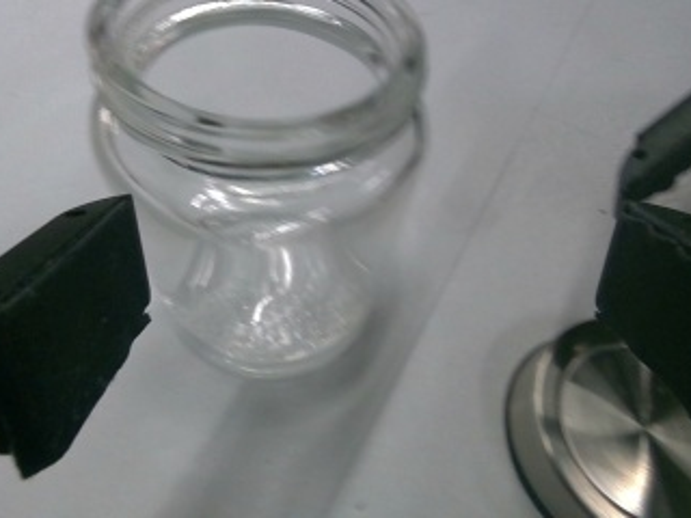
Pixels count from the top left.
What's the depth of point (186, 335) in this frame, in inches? Maybe 6.2 in.
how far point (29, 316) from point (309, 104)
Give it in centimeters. roughly 19.2 cm
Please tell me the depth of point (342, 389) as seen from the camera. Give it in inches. Estimated at 6.1 in.
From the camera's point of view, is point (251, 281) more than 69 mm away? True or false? true
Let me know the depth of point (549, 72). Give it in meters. That's 0.270 m.
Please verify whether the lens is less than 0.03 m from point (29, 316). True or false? false
